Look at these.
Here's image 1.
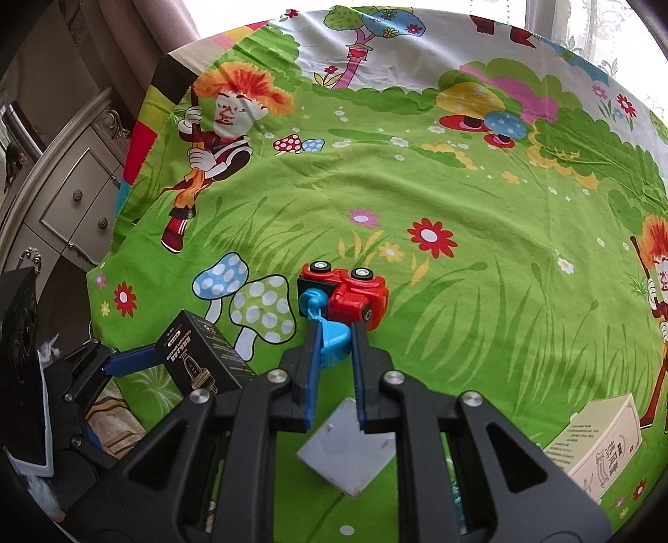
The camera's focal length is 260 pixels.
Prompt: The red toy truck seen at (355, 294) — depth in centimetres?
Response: approx. 14.1 cm

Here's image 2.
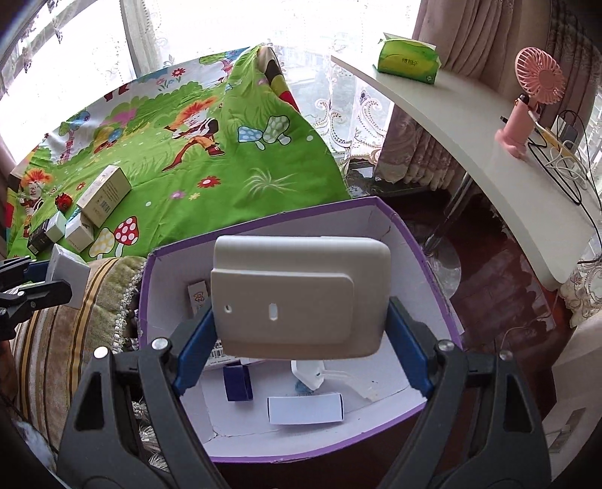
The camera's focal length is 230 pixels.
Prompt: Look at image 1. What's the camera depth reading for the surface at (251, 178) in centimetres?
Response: approx. 24.9 cm

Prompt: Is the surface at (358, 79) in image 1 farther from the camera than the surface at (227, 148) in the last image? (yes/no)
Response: no

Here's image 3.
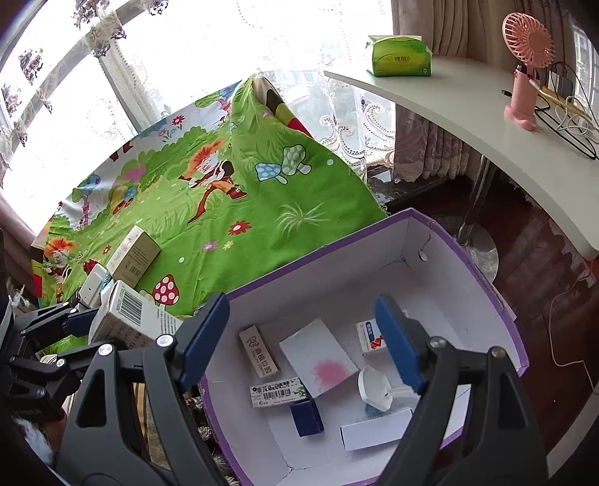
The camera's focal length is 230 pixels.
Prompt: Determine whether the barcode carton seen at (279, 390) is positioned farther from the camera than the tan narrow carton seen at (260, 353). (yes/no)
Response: no

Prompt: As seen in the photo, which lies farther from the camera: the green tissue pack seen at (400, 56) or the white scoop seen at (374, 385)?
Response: the green tissue pack

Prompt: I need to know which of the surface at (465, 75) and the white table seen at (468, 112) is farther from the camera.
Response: the surface at (465, 75)

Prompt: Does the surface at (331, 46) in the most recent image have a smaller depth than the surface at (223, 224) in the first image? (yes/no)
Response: no

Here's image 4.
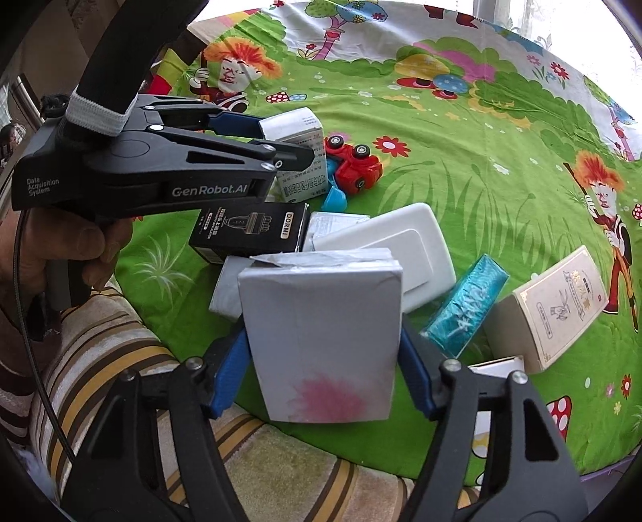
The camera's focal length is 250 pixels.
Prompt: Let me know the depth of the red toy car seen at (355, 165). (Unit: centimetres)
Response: approx. 18.7 cm

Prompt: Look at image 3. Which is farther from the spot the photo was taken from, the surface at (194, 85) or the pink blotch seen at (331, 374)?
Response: the surface at (194, 85)

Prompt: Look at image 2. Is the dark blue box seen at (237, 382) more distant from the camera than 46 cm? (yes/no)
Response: no

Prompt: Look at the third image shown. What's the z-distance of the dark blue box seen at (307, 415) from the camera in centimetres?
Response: approx. 21.5 cm

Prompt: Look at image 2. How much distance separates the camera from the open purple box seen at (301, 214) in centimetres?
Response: approx. 27.1 cm

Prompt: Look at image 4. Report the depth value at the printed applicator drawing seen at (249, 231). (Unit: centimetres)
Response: approx. 15.5 cm

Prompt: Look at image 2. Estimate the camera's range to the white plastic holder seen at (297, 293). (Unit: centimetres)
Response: approx. 9.5 cm

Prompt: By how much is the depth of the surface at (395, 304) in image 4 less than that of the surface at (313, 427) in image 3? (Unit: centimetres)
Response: 11.3 cm

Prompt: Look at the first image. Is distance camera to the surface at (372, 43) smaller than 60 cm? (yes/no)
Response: yes

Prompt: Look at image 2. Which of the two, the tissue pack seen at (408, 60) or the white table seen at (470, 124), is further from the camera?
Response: the tissue pack

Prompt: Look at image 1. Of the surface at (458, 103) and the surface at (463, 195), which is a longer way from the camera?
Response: the surface at (458, 103)

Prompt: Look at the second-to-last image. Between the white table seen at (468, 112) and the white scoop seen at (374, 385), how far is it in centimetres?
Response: approx. 38.3 cm

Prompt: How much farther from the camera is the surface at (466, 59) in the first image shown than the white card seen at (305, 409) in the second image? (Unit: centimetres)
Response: 3.9 cm

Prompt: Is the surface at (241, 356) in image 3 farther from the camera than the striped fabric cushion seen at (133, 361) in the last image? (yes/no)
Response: yes

